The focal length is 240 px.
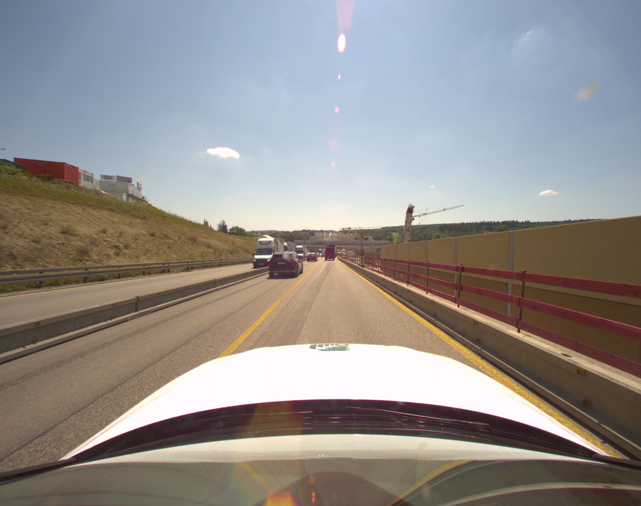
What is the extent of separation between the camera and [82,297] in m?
9.10

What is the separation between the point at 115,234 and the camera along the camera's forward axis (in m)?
24.6

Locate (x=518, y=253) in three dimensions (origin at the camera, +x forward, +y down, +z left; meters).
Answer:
(10.90, 0.03, -9.01)

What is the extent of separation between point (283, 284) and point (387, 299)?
5.68 m

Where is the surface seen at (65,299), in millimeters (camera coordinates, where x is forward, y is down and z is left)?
(8821, 1601, 8967)

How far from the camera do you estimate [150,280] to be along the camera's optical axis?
49.4ft

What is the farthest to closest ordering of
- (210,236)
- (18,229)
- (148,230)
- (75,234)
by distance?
1. (210,236)
2. (148,230)
3. (75,234)
4. (18,229)

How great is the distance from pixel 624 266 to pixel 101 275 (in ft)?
72.3

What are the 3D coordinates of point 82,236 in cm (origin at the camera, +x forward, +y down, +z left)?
(2061, -138, 1968)

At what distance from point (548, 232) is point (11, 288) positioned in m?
21.6

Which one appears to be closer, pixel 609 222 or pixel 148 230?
pixel 609 222

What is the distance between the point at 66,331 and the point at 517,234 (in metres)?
15.2

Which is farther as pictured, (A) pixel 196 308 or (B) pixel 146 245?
(B) pixel 146 245

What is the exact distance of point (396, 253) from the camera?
102 feet

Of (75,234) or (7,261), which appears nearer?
(7,261)

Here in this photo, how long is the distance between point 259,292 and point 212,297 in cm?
168

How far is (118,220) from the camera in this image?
92.0ft

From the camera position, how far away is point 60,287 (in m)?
11.7

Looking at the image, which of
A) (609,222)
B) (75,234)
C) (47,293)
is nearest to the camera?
(609,222)

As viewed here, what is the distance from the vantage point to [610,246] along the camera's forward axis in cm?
728

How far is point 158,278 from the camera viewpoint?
1588 cm

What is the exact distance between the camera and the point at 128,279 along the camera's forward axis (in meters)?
15.2

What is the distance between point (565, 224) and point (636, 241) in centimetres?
220
